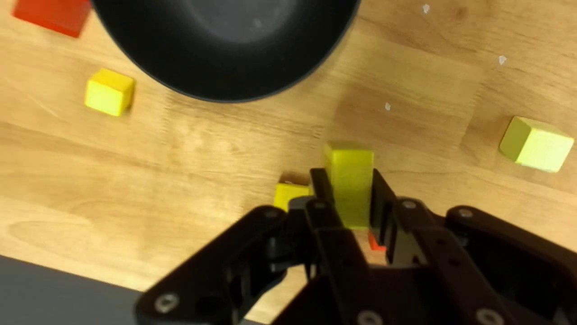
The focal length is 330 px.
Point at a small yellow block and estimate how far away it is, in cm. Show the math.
Pixel: (109, 86)
Edges: (102, 111), (115, 72)
Size in pixels = sqrt((115 - 102)^2 + (111 - 72)^2) = 41 px
Actual size: about 3.5 cm
Distance = focal length * actual size / size in pixels = 330 * 3.5 / 41 = 28.2 cm
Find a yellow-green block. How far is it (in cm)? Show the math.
Pixel: (535, 146)
Edges: (526, 165), (546, 123)
Size in pixels = sqrt((546 - 526)^2 + (165 - 123)^2) = 47 px
Actual size: about 3.8 cm
Distance = focal length * actual size / size in pixels = 330 * 3.8 / 47 = 26.7 cm
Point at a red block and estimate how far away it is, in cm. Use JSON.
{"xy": [61, 15], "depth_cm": 25.0}
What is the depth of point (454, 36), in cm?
25.5
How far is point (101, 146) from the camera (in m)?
0.301
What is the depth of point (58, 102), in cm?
29.1
